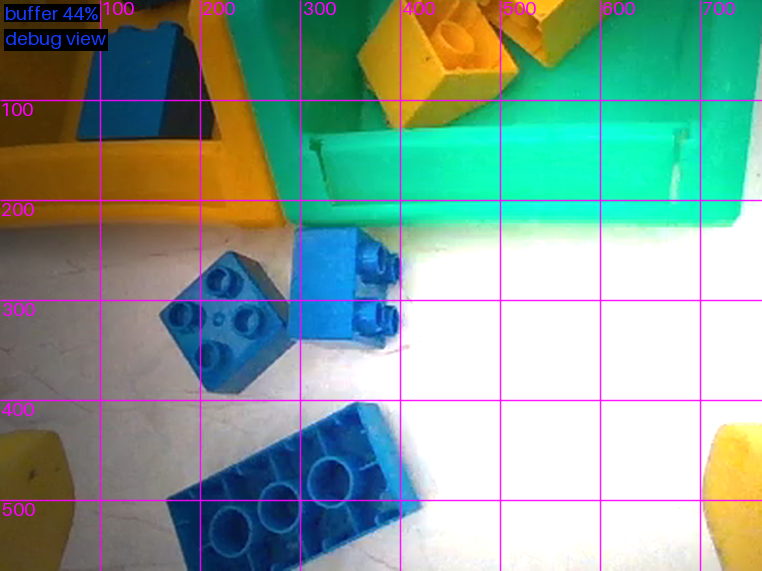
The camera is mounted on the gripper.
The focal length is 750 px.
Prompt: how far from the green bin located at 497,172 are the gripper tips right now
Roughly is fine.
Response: approx. 112 millimeters

